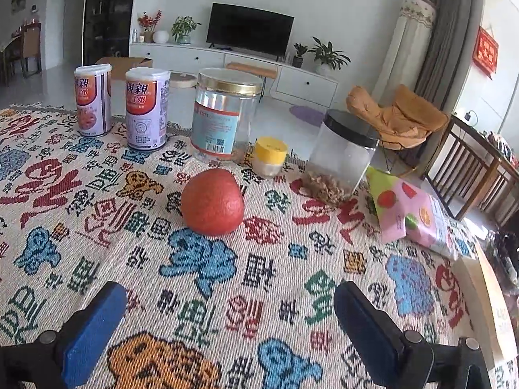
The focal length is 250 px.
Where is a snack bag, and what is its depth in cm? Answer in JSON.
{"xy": [410, 212], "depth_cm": 27.5}
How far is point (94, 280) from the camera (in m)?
0.190
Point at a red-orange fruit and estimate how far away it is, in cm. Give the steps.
Location: (211, 201)
Edges: (203, 171), (219, 235)
Size in the image = sqrt((219 - 203)^2 + (235 - 171)^2) = 66 px
Physical size: about 6.2 cm
Depth = focal length * physical size / size in the image = 250 * 6.2 / 66 = 23.5 cm
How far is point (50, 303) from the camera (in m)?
0.164
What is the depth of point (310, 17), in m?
1.836
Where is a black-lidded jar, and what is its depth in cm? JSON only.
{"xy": [341, 154], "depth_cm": 29.2}
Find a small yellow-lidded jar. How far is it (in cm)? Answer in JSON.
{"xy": [269, 157], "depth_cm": 32.9}
